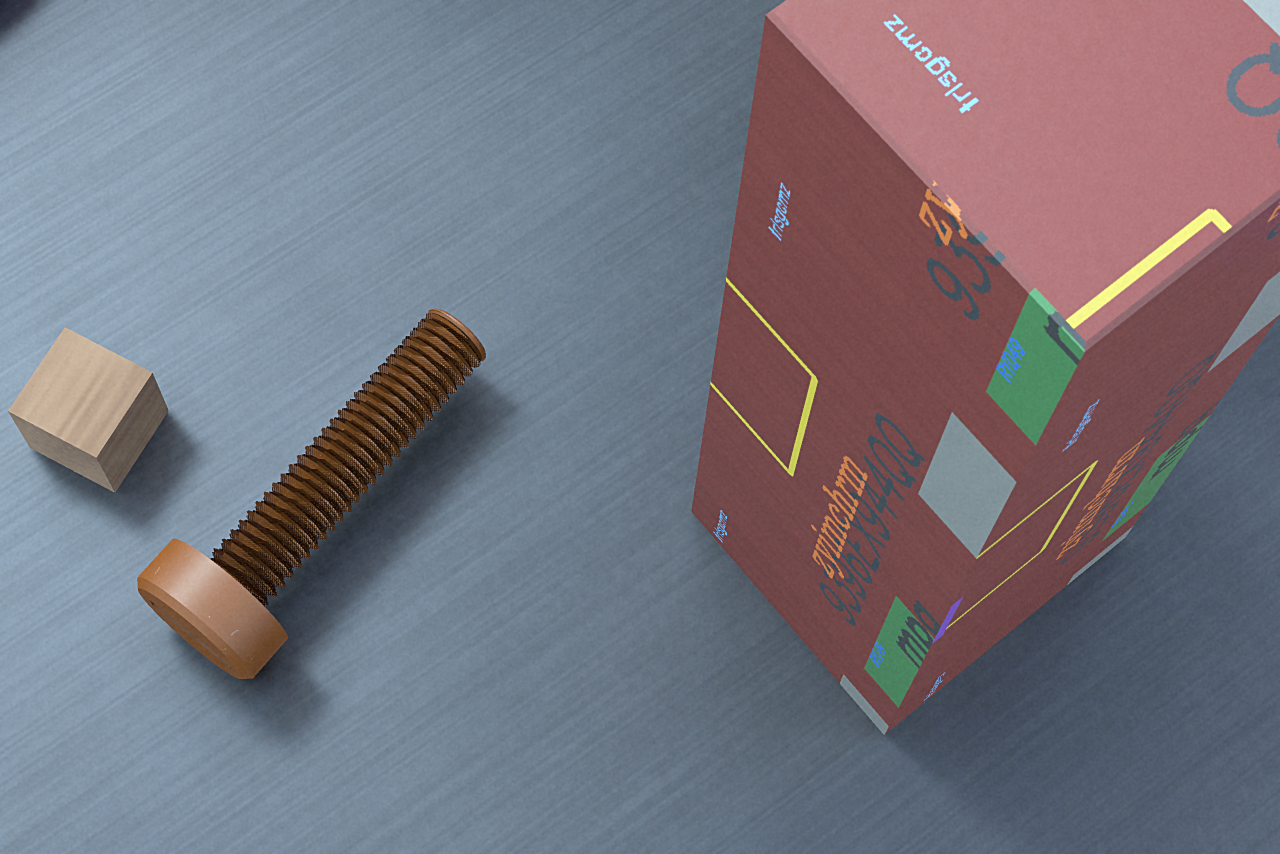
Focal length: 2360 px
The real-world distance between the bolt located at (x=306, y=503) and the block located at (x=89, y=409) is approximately 49 mm.
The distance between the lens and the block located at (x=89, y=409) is 479 mm.
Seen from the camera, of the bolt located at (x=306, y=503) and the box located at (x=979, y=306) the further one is the bolt.
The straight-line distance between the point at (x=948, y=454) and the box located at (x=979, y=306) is 47 mm.
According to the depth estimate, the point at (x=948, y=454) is 354 mm from the camera.
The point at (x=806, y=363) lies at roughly 381 mm from the camera.
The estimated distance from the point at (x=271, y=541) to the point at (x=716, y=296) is 113 mm.
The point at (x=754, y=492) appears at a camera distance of 449 mm.
